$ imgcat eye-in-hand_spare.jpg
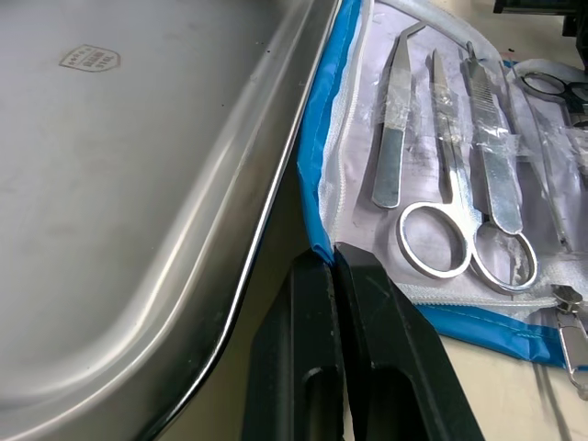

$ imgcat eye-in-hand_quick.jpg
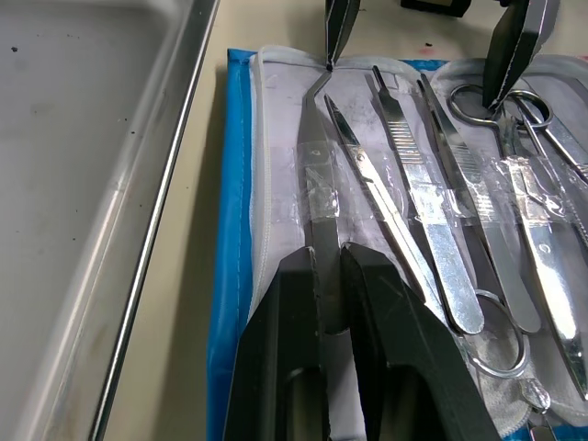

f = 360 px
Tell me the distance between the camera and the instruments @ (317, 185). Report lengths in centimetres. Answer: Around 12.6 centimeters.
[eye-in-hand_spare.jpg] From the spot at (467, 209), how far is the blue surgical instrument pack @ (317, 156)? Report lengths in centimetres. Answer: Around 6.0 centimeters.
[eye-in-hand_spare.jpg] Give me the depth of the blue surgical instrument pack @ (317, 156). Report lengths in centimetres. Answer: Around 10.1 centimeters.
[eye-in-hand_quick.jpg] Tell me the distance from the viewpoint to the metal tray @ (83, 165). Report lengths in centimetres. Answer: Around 14.7 centimeters.
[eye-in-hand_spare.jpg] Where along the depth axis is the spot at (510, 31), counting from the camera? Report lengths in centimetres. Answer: Around 23.7 centimeters.
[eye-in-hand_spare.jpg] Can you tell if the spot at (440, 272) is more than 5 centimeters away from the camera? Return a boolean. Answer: True
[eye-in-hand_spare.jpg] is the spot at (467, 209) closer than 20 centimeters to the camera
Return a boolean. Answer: True
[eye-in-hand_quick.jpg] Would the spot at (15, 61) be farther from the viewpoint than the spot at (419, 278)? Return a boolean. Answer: True
